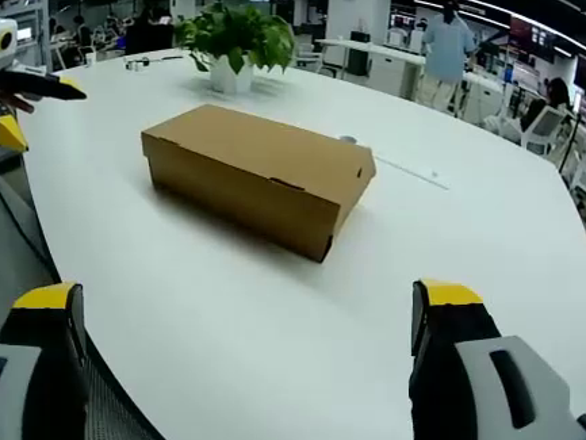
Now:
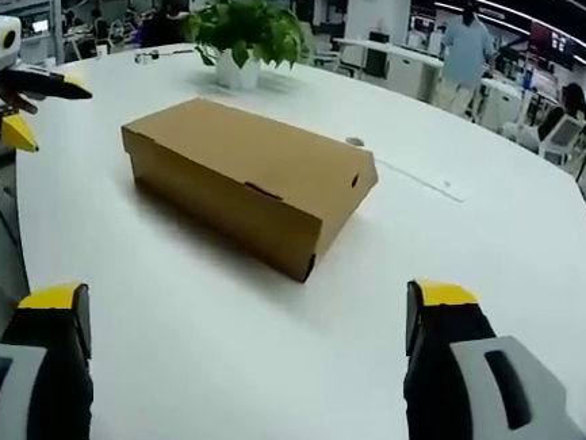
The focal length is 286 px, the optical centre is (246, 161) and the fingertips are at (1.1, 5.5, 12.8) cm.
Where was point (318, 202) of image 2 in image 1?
[333, 191]
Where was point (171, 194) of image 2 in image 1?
[190, 191]
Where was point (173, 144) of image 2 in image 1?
[197, 147]
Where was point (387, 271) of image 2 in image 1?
[390, 255]
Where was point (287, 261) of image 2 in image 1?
[306, 244]
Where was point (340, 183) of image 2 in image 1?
[348, 175]
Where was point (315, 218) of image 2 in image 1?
[334, 203]
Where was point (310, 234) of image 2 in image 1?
[328, 219]
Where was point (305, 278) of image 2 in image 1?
[322, 258]
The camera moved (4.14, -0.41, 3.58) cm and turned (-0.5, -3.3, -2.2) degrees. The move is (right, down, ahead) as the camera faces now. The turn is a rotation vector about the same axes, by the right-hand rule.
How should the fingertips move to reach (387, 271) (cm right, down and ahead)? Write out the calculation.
Match in image 1: (390, 255)
Lens distortion: too large to triangulate
Depth ≈ 27.6 cm
Right of the camera ≈ 15.9 cm
Down from the camera ≈ 12.4 cm
Offset = (right, down, depth) − fingertips = (15.9, 12.4, 27.6) − (1.1, 5.5, 12.8) = (14.8, 6.9, 14.8) cm
Would the fingertips close on that exact spot? no
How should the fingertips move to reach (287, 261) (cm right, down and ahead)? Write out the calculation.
Match in image 1: (306, 244)
Lens distortion: small
Without the rotation = (306, 244) rotated by (0.5, 3.3, 2.2) degrees = (320, 245)
Parallax in x = 320 − 287 = 33 px
Pixels from centre = 320 − 246 = 74 px
Depth = (focal length × move right − pixels from centre × move ahead) / parallax = (286 × 4.14 − 74 × 3.58) / 33 = (1184.04 − 264.92) / 33 = 919.12 / 33 = 27.9 cm
Right of the camera ≈ 4.2 cm
Down from the camera ≈ 10.3 cm
Offset = (right, down, depth) − fingertips = (4.2, 10.3, 27.9) − (1.1, 5.5, 12.8) = (3.1, 4.8, 15.1) cm
Would the fingertips close on that exact spot? no
